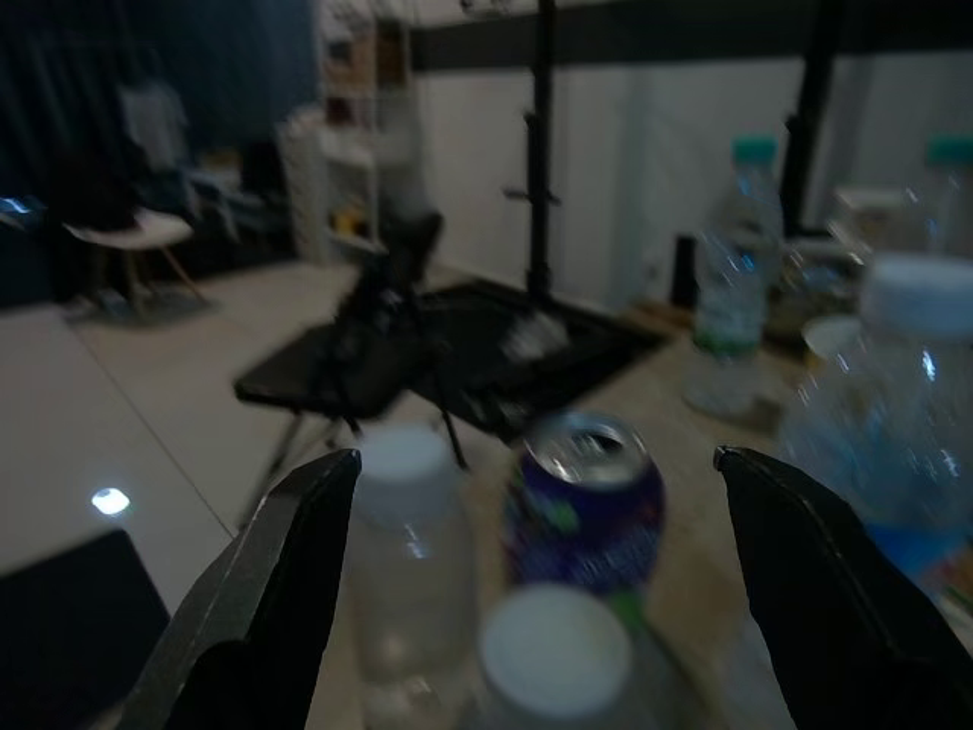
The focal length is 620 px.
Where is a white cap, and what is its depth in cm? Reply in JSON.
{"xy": [555, 653], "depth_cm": 14.2}
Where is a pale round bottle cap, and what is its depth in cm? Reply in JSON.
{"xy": [411, 472], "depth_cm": 20.4}
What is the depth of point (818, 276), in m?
0.593
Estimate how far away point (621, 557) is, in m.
0.244
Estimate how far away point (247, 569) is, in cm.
7.2
